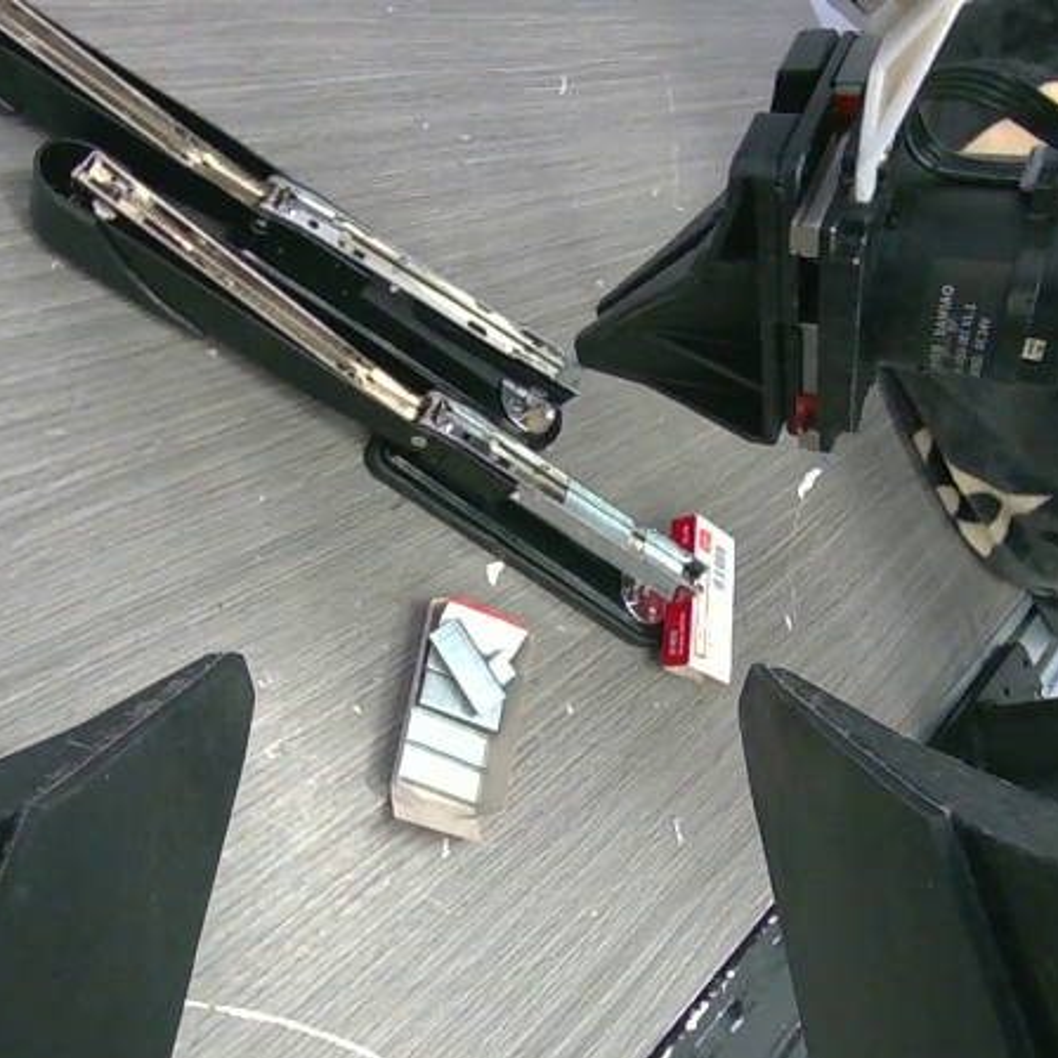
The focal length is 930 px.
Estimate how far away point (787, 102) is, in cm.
24.1
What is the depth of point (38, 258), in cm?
28.6
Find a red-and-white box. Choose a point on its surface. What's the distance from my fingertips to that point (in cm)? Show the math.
Where the fingertips would meet: pixel (492, 676), depth: about 14.9 cm
Red-and-white box: pixel (702, 615), depth: about 39.8 cm
Ahead = object depth - fingertip depth = 39.8 - 14.9 = 24.9 cm
Right of the fingertips: about 8.6 cm
Down from the fingertips: about 0.2 cm
Straight-line distance = sqrt(ahead^2 + right^2 + down^2) = sqrt(24.9^2 + 8.6^2 + 0.2^2) = 26.3 cm
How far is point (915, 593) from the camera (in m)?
0.554
